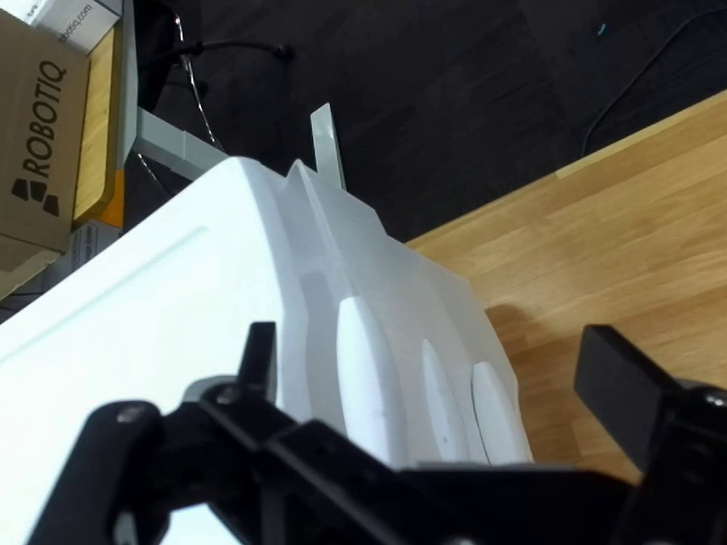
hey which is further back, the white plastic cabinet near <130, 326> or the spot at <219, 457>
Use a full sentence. Of the white plastic cabinet near <130, 326> and the spot at <219, 457>, the more distant from the viewpoint is the white plastic cabinet near <130, 326>.
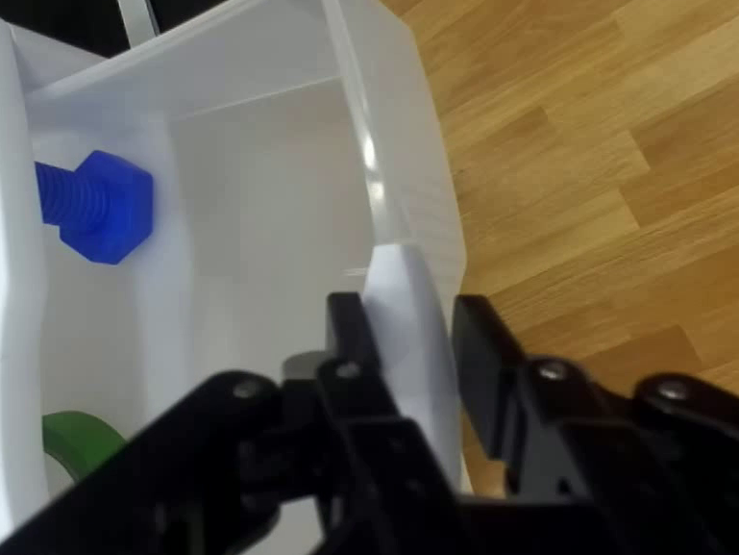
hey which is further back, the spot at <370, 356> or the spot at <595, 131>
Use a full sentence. Of the spot at <370, 356> and the spot at <595, 131>, the more distant from the viewpoint is the spot at <595, 131>.
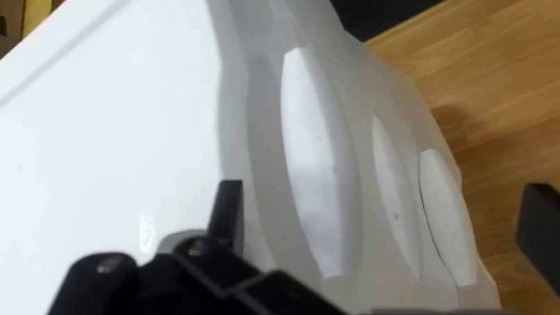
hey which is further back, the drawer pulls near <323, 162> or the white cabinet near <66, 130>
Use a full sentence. Of the drawer pulls near <323, 162> and the white cabinet near <66, 130>, the more distant from the viewpoint is the white cabinet.
